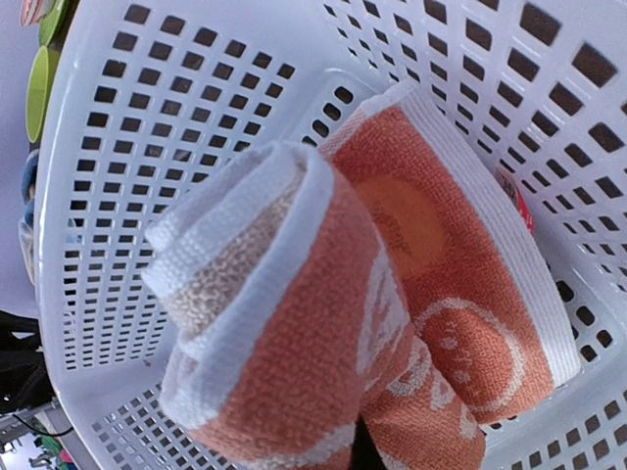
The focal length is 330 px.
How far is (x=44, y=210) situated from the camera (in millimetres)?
110

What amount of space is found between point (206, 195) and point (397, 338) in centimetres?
5.5

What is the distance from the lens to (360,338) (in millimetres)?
64

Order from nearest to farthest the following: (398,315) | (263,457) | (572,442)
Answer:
1. (263,457)
2. (398,315)
3. (572,442)

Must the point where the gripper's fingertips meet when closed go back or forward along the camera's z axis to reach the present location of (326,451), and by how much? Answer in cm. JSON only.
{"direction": "back", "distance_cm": 3.8}

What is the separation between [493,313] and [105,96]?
0.154 metres

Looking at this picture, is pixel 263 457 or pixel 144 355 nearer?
pixel 263 457

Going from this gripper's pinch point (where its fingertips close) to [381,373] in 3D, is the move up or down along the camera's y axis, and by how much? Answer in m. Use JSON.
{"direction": "up", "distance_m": 0.020}

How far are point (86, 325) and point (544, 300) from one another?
0.797ft

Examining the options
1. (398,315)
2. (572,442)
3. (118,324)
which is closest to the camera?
(398,315)

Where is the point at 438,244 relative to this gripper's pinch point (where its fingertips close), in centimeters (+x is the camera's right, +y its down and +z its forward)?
(3.6, -5.1, 0.9)

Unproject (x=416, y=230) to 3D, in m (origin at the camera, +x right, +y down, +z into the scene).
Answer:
(0.031, -0.001, 0.103)

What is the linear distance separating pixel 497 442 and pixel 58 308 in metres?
0.256

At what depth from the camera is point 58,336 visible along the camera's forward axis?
162 mm

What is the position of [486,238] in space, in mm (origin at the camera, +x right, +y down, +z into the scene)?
(51, 2, 93)

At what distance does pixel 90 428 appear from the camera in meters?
0.192

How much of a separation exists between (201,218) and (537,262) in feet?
0.318

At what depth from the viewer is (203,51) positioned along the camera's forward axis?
0.107 m

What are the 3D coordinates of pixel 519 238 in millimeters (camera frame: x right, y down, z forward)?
(62, 2, 90)

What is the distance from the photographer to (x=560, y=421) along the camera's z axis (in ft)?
0.380

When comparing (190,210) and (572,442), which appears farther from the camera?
(572,442)

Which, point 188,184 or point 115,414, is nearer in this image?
point 188,184

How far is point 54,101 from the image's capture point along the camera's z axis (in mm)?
87

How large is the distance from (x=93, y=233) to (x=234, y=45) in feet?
0.355

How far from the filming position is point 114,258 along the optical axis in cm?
15.5

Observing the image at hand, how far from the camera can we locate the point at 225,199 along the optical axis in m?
0.061

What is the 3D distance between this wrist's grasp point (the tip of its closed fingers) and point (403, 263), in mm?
54
